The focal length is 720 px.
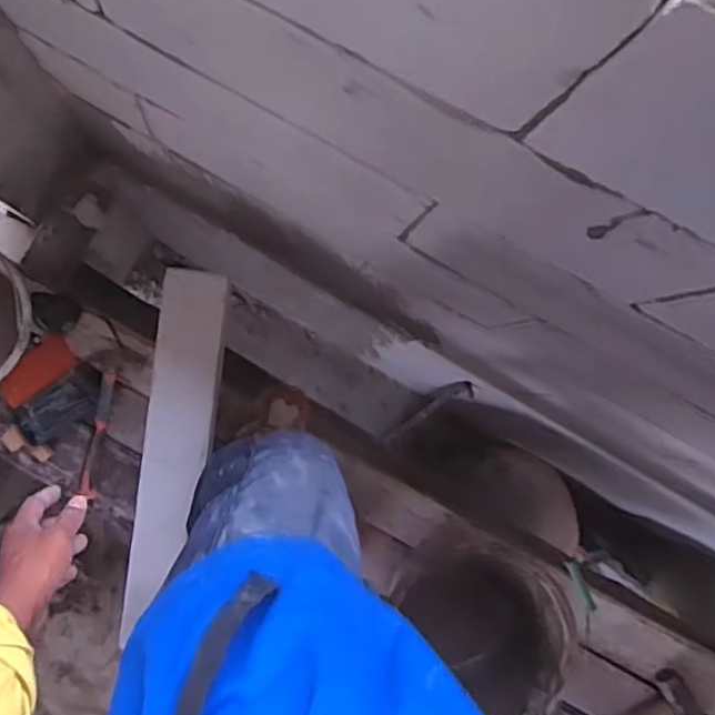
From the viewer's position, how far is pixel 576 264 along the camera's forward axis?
30.76 inches

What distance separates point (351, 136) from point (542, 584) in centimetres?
82.5

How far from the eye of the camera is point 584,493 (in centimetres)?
260.9

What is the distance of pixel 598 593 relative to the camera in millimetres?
1443

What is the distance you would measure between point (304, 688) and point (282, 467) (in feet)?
0.973

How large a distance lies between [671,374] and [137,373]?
0.837 m

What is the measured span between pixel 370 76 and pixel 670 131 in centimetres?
32.9

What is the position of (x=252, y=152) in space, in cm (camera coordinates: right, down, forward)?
(-14.6, -27.5, 92.2)

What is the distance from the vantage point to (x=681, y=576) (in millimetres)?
2476

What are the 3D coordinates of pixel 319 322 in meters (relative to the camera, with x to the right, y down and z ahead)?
(-0.162, -0.137, 2.501)

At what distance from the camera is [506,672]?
126.9 centimetres

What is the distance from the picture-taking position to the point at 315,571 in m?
0.581

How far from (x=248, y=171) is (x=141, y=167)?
16.11 inches

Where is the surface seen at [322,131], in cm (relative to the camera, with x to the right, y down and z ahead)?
(-4.3, -23.4, 72.3)

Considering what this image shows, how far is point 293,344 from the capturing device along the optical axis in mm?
2541

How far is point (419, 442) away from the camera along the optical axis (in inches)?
104.80

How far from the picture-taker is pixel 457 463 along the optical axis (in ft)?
8.672
